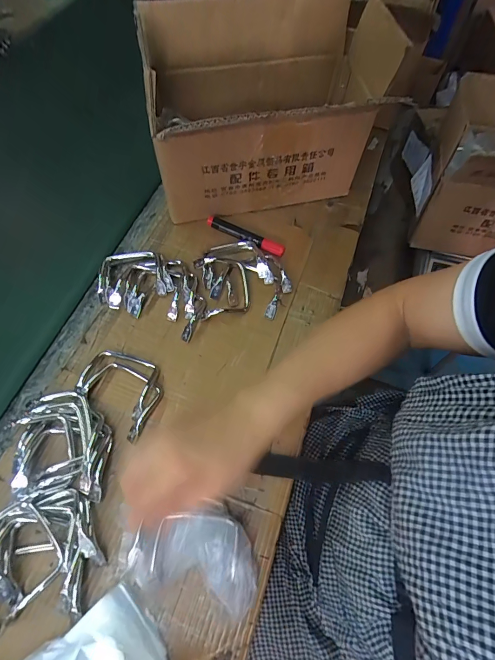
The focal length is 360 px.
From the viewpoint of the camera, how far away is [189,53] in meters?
0.52

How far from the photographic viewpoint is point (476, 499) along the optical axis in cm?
21.6

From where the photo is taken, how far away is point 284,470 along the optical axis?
40.5 centimetres

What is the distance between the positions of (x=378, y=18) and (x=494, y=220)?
34.3 cm

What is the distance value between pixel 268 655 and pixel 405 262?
83.2 centimetres

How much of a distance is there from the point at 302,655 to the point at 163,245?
0.55 m

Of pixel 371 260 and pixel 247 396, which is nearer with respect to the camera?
pixel 247 396

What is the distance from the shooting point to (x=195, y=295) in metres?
0.52

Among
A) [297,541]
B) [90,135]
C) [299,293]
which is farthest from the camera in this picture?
[90,135]

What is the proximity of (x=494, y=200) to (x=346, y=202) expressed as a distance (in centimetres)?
21.9

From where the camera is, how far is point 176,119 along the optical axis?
21.92 inches

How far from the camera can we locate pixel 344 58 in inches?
22.24

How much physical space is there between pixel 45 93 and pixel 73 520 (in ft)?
3.24

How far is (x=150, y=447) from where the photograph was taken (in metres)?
0.30

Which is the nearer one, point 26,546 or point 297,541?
point 26,546

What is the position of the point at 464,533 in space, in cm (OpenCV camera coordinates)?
(13.0, 12.3, 21.6)

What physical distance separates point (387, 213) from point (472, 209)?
1.276 ft

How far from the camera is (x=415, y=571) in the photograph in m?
0.22

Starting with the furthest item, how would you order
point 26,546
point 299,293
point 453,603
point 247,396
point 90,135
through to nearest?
point 90,135, point 299,293, point 26,546, point 247,396, point 453,603

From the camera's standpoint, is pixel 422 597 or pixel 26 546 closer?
pixel 422 597

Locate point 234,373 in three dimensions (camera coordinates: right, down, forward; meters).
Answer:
(-0.017, 0.057, 0.467)

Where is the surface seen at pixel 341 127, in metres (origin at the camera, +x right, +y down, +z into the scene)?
(0.129, -0.278, 0.492)

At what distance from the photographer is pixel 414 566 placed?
0.22 meters
